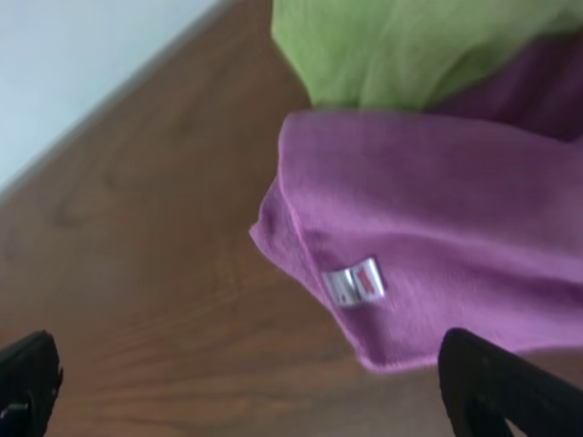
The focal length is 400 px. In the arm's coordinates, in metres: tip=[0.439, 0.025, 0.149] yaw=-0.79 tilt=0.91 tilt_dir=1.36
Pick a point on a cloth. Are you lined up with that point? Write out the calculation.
Cloth: pixel (445, 50)
Where the gripper would land, going straight down: (403, 347)
Gap right in the image ~ 0.045 m
Gap up in the image ~ 0.154 m
Image right, in the arm's axes = (cos(yaw), sin(yaw)) = (cos(-0.79), sin(-0.79)) = (0.704, -0.710)
Image up, in the arm's axes = (-sin(yaw), cos(yaw)) = (0.710, 0.704)
Move = gap right * image right + gap up * image up = 0.045 * (0.704, -0.710) + 0.154 * (0.710, 0.704) = (0.141, 0.076) m
New position = tip + move = (0.439, 0.025) + (0.141, 0.076) = (0.580, 0.101) m
Distance to move = sqrt(0.141**2 + 0.076**2) = 0.160 m
Lined up (within 0.02 m)? 0.160 >= 0.02, so no
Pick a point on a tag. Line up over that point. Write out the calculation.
Tag: pixel (356, 287)
Where the gripper would land, going straight down: (403, 347)
Gap right in the image ~ -0.019 m
Gap up in the image ~ 0.033 m
Image right, in the arm's axes = (cos(yaw), sin(yaw)) = (cos(-0.79), sin(-0.79)) = (0.704, -0.710)
Image up, in the arm's axes = (-sin(yaw), cos(yaw)) = (0.710, 0.704)
Move = gap right * image right + gap up * image up = -0.019 * (0.704, -0.710) + 0.033 * (0.710, 0.704) = (0.010, 0.037) m
New position = tip + move = (0.439, 0.025) + (0.010, 0.037) = (0.449, 0.062) m
Distance to move = sqrt(0.010**2 + 0.037**2) = 0.038 m
Lined up to begin with (within 0.02 m)? 0.038 >= 0.02, so no
